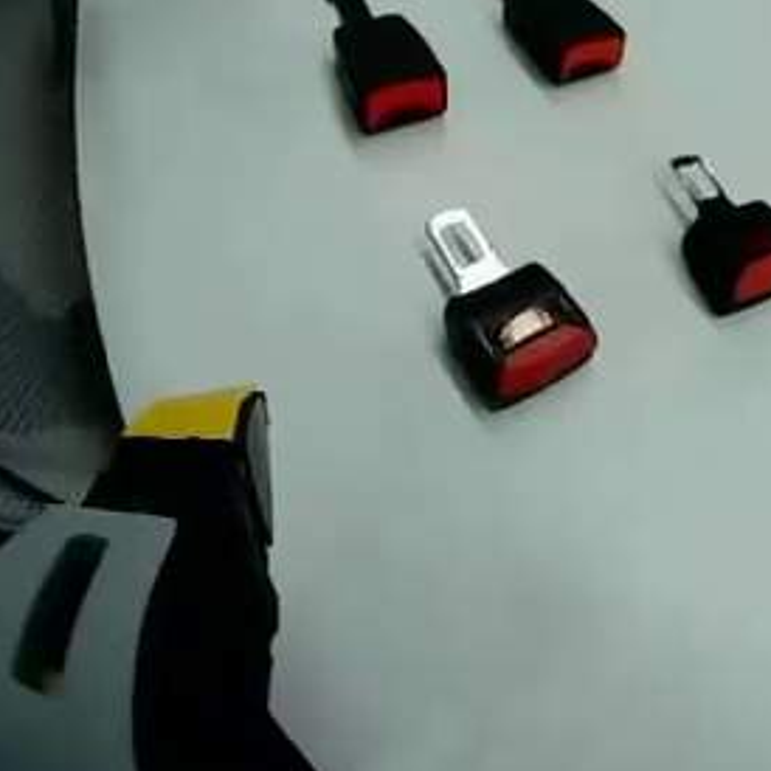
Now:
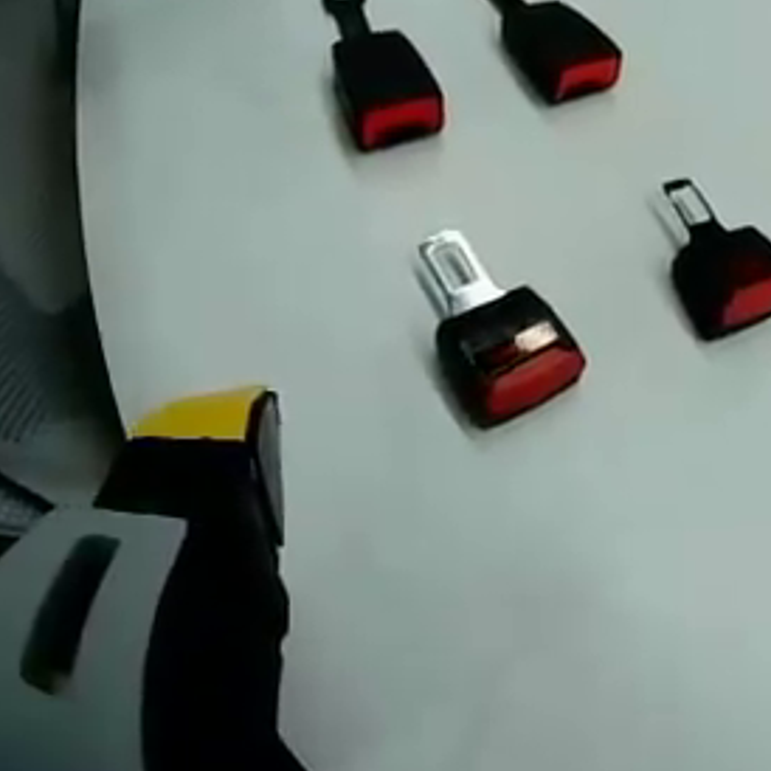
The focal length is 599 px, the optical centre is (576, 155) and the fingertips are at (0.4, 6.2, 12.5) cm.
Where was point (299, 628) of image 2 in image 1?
[297, 627]
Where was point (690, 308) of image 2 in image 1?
[701, 284]
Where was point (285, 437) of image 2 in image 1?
[273, 438]
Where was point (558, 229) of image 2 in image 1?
[566, 206]
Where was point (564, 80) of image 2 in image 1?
[568, 60]
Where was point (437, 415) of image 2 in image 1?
[446, 396]
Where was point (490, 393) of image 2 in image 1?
[501, 373]
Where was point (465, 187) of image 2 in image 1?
[471, 167]
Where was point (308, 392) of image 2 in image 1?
[311, 377]
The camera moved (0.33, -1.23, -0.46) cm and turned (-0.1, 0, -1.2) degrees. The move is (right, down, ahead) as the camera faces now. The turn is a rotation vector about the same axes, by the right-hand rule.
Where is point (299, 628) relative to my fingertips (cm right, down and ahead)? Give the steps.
Same point in image 1: (297, 627)
Lens distortion: too large to triangulate
Depth ~ 15.5 cm
Right of the camera ~ -10.5 cm
Down from the camera ~ 18.0 cm
Offset = (right, down, depth) - fingertips = (-10.5, 18.0, 15.5) - (0.4, 6.2, 12.5) = (-10.9, 11.8, 3.0) cm
Would the fingertips close on that exact spot? no
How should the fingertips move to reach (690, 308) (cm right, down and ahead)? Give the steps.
Same point in image 1: (701, 284)
Lens distortion: small
Corrected for the turn = (701, 284) rotated by (0.1, 0, 1.2) degrees = (698, 285)
Parallax in y = 285 - 308 = -23 px
Pixels from centre = 285 - 155 = 130 px
Depth = (focal length * move down - pixels from centre * move ahead) / parallax = (599 * (-1.23) - 130 * (-0.46)) / (-23) = (-736.77 - (-59.8)) / (-23) = -676.97 / (-23) = 29.4 cm
Right of the camera ~ 5.8 cm
Down from the camera ~ 7.8 cm
Offset = (right, down, depth) - fingertips = (5.8, 7.8, 29.4) - (0.4, 6.2, 12.5) = (5.4, 1.6, 16.9) cm
Would the fingertips close on that exact spot? no
